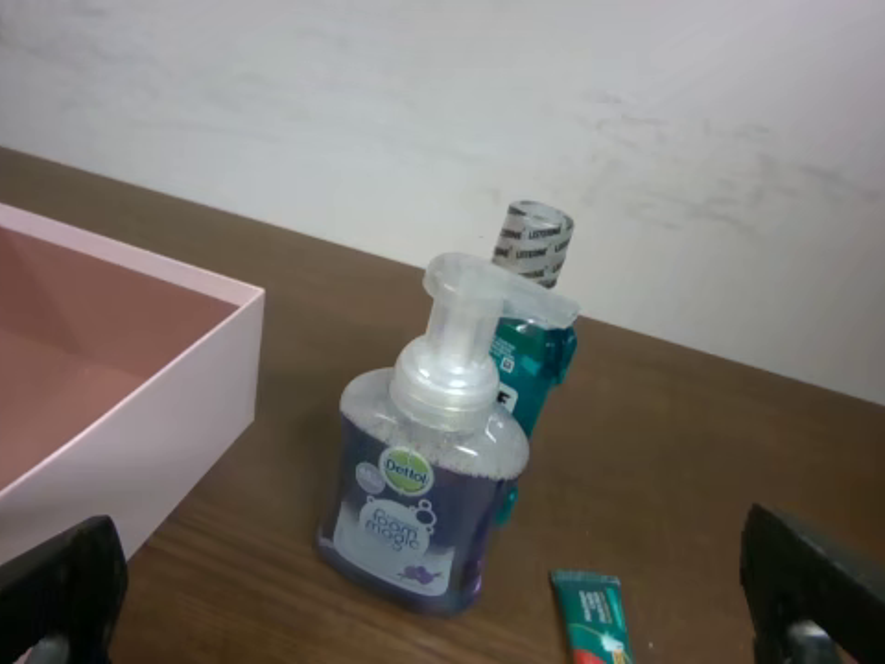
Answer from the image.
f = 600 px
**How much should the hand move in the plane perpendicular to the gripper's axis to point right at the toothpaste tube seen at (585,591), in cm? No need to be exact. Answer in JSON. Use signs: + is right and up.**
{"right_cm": 9, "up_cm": -17}

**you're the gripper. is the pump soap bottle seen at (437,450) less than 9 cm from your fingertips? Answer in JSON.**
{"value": false}

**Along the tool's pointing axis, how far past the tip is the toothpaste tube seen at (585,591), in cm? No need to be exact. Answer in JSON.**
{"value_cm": 15}

